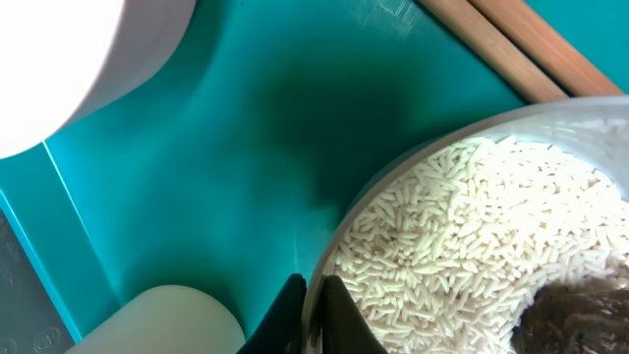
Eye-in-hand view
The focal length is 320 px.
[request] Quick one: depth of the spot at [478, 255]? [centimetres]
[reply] 10.3 cm
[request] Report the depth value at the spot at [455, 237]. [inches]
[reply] 4.1 in
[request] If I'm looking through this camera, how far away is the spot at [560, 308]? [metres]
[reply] 0.101 m
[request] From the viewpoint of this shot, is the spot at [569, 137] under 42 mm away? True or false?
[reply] false
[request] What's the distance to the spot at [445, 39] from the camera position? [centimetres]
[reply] 9.3 cm
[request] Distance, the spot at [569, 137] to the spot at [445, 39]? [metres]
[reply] 0.044 m
